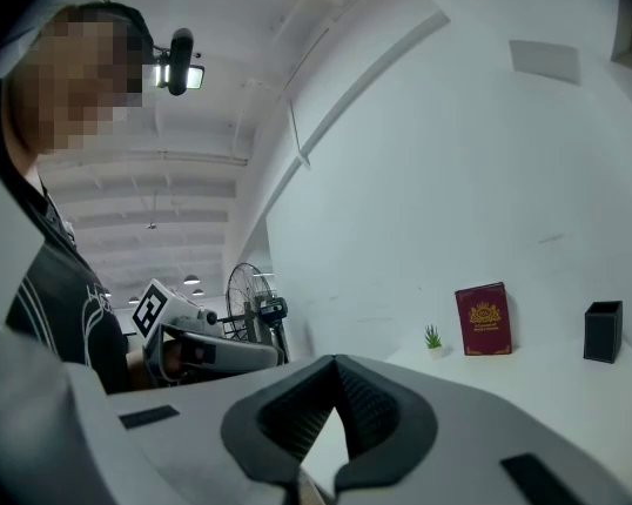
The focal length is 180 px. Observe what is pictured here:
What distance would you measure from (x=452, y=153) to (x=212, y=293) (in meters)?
5.97

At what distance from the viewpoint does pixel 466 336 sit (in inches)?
15.97

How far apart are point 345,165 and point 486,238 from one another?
2.485 feet

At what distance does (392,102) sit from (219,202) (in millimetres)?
3569

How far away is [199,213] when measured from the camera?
356.2cm

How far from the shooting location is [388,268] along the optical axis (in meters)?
0.71

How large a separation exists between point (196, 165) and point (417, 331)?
135.19 inches

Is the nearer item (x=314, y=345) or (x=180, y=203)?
(x=314, y=345)

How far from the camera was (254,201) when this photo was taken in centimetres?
213.0

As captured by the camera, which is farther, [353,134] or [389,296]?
[353,134]

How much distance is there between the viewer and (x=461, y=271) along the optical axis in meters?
0.47

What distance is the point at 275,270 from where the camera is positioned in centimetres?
176.6

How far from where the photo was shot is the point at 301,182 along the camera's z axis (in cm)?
129.9

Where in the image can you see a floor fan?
(251, 293)

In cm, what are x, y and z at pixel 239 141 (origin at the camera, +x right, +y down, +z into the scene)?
(-111.2, -156.4, 224.8)

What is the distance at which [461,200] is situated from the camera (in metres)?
0.46

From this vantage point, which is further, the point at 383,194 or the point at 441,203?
the point at 383,194

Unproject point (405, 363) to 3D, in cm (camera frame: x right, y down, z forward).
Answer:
(31.3, 39.8, 51.5)
